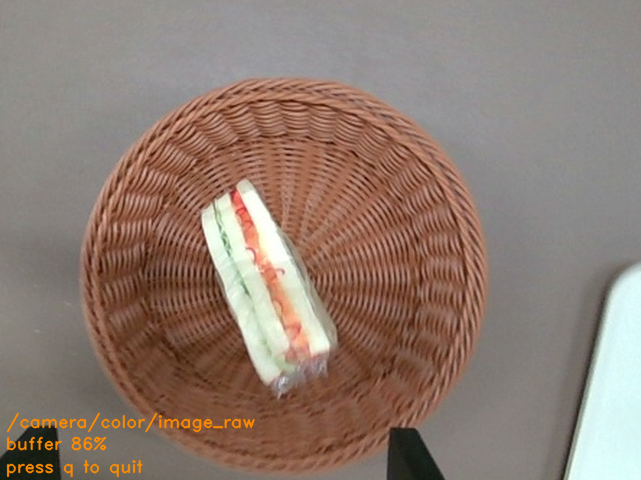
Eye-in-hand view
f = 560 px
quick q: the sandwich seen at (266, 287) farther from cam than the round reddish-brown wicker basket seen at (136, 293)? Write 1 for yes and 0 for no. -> 0
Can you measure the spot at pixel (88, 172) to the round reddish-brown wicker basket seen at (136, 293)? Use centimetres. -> 10.4
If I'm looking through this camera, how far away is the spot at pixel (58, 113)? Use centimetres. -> 42.4
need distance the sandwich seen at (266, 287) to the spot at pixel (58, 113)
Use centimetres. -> 22.5
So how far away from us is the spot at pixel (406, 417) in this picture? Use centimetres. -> 42.1
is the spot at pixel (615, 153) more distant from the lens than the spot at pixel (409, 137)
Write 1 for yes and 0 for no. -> 1
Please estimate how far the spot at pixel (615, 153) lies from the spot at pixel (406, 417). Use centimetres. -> 26.9
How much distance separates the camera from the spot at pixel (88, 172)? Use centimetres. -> 43.2
